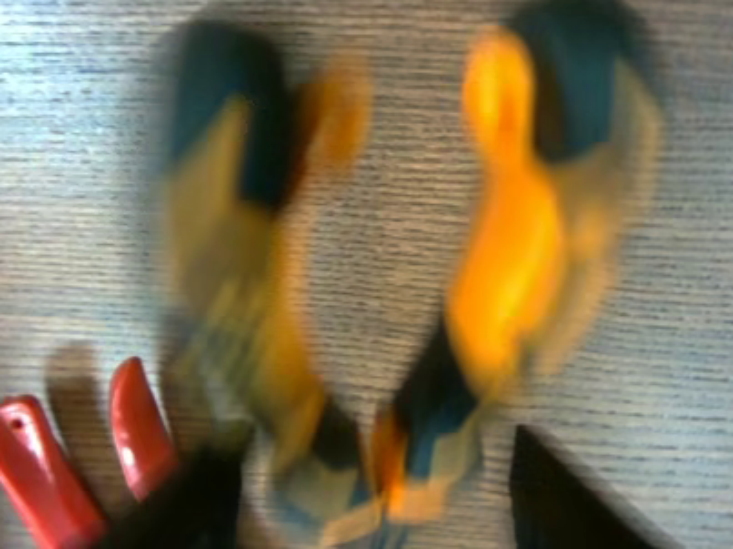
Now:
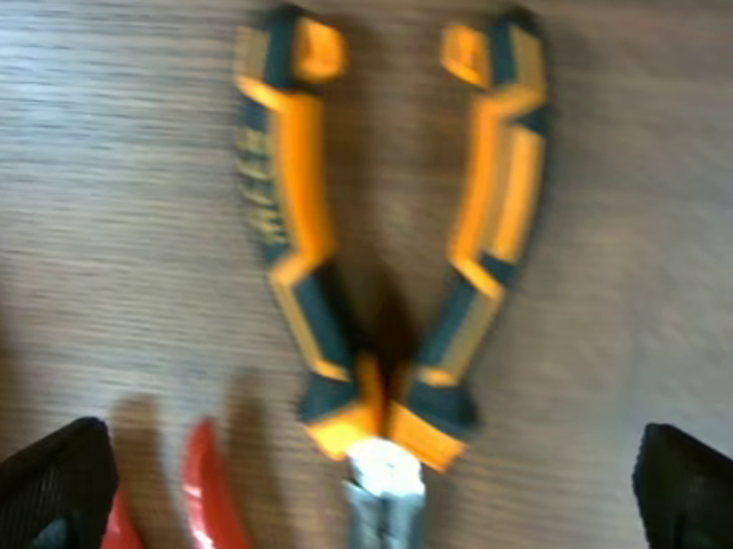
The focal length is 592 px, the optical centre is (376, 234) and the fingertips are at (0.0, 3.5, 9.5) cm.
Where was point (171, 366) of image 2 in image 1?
[97, 309]
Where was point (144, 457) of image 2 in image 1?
[79, 405]
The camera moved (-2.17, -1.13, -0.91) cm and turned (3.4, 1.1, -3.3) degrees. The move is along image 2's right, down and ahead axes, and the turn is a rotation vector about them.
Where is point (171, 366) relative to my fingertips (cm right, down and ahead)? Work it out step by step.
Match in image 1: (97, 309)
Lens distortion: small
Without the rotation = (97, 309) rotated by (-3.4, -1.1, 3.3) degrees = (76, 329)
Disparity in x = 76 - 171 = -95 px
Pixels from centre = 76 - 376 = -300 px
Depth = (focal length * move right - pixels from centre * move ahead) / disparity = (592 * (-2.17) - (-300) * (-0.91)) / (-95) = (-1284.64 - 273) / (-95) = -1557.64 / (-95) = 16.4 cm
Right of the camera = (x - centre x) * depth / focal length = (171 - 376) * 16.4 / 592 = -5.7 cm
Down from the camera = (y - centre y) * depth / focal length = (366 - 234) * 16.4 / 592 = 3.7 cm
From the fingertips = (right, down, depth) - fingertips = (-5.7, 3.7, 16.4) - (0.0, 3.5, 9.5) = (-5.7, 0.2, 6.9) cm
Is that point where the fingertips would close? no
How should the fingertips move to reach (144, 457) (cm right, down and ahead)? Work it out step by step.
Match in image 1: (79, 405)
Lens distortion: small
Without the rotation = (79, 405) rotated by (-3.4, -1.1, 3.3) degrees = (48, 427)
Disparity in x = 48 - 144 = -96 px
Pixels from centre = 48 - 376 = -328 px
Depth = (focal length * move right - pixels from centre * move ahead) / disparity = (592 * (-2.17) - (-328) * (-0.91)) / (-96) = (-1284.64 - 298.48) / (-96) = -1583.12 / (-96) = 16.5 cm
Right of the camera = (x - centre x) * depth / focal length = (144 - 376) * 16.5 / 592 = -6.5 cm
Down from the camera = (y - centre y) * depth / focal length = (457 - 234) * 16.5 / 592 = 6.2 cm
From the fingertips = (right, down, depth) - fingertips = (-6.5, 6.2, 16.5) - (0.0, 3.5, 9.5) = (-6.5, 2.7, 7.0) cm
Is that point where the fingertips would close? no
